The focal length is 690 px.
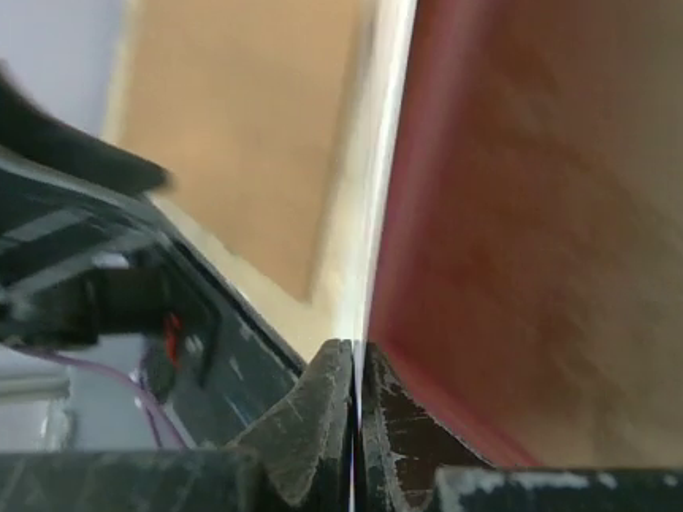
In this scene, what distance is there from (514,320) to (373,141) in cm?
14.0

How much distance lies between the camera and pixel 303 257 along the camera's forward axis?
0.448m

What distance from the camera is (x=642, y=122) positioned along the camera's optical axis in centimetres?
25.7

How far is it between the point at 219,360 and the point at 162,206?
0.176 meters

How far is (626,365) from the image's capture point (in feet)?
0.860

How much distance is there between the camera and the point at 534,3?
29.9 cm

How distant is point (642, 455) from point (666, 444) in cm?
1.1

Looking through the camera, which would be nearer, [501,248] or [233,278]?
[501,248]

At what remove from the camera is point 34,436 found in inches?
35.97

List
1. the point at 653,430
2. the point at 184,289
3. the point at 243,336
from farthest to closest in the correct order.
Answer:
1. the point at 184,289
2. the point at 243,336
3. the point at 653,430

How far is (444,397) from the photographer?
345 mm

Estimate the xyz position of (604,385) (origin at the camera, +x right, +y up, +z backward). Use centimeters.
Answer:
(10.4, -5.1, -27.1)

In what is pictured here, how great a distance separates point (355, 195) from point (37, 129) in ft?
0.593

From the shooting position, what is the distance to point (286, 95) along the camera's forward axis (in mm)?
468

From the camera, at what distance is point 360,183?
403 mm

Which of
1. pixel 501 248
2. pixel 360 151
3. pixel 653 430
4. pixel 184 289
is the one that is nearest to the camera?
pixel 653 430

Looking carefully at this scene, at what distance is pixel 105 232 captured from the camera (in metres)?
0.322

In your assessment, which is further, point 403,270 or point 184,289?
point 184,289

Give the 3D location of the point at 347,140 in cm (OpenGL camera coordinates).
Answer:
(0.4, 7.0, -41.3)

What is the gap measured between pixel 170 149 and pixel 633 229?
0.467 metres

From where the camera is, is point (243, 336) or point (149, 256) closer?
point (243, 336)

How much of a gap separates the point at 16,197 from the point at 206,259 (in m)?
0.273

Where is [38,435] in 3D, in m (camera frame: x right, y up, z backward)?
(-0.395, -0.233, -0.914)
